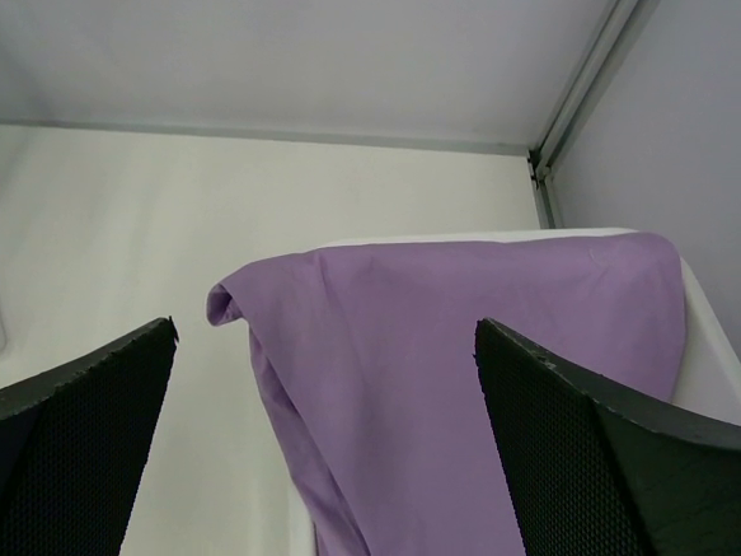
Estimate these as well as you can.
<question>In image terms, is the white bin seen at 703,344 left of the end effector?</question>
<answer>No</answer>
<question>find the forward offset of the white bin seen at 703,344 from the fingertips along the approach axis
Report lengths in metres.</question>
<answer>0.080 metres</answer>
